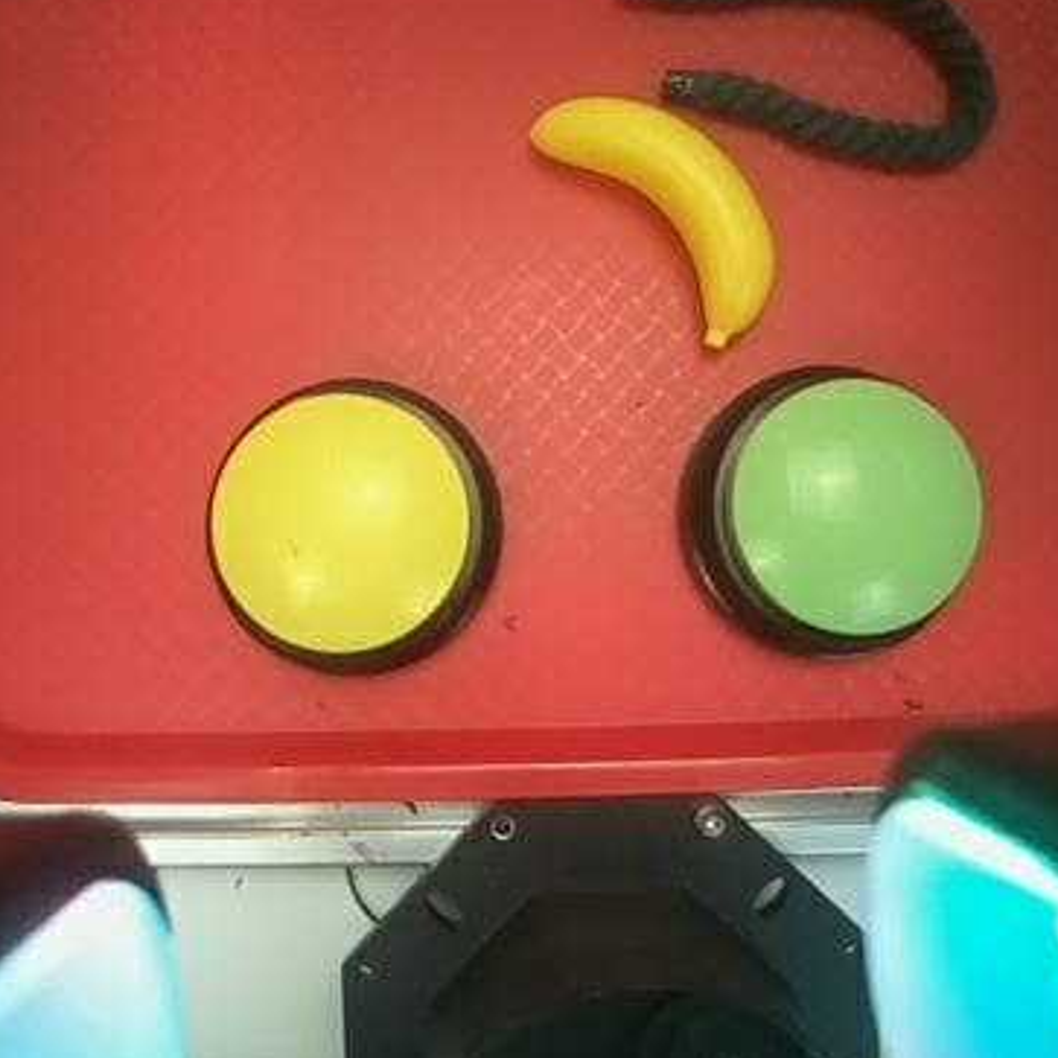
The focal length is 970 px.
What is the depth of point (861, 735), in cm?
28.6
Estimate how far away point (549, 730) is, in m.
0.29
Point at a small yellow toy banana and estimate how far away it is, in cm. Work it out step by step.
Pixel: (619, 138)
Endpoints: (585, 97), (763, 305)
Size in the image = sqrt((763 - 585)**2 + (305 - 97)**2) = 274 px
True size ~ 8.2 cm
Distance from the camera = focal length * true size / size in the image = 970 * 8.2 / 274 = 29.0 cm
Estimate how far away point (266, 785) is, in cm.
27.7
